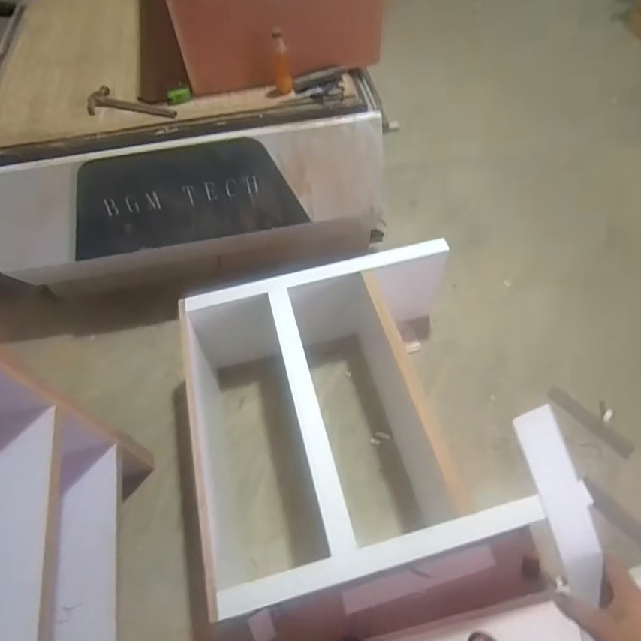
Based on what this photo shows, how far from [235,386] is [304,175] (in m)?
0.78

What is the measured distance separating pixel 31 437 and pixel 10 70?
49.93 inches

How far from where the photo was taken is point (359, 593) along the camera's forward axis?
123.0 centimetres

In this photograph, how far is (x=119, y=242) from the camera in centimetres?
145.9

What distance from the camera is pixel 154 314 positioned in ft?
5.67

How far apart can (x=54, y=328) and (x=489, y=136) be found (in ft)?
8.00

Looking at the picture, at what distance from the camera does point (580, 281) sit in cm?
195.1

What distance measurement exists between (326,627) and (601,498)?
96.9 centimetres

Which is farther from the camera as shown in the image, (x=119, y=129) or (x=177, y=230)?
(x=177, y=230)

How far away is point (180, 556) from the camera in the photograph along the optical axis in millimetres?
1337

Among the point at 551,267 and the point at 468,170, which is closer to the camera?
the point at 551,267

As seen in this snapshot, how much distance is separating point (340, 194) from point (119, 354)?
1057mm

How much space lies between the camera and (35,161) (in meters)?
1.24

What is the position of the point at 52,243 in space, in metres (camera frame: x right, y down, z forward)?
(-0.890, -0.256, 1.420)

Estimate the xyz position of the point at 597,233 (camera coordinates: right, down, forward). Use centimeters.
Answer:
(135.0, -42.6, 207.9)

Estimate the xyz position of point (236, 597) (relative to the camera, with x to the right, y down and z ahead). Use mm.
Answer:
(-182, 595, 919)

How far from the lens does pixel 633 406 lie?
157.8 cm

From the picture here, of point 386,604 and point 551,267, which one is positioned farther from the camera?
point 551,267

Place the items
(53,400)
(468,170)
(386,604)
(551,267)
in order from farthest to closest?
(468,170), (551,267), (386,604), (53,400)

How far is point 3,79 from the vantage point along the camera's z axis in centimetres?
140.3

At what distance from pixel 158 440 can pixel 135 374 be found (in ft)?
0.92

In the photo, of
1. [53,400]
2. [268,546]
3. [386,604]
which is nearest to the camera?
[53,400]

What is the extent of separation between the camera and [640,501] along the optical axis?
4.429 feet
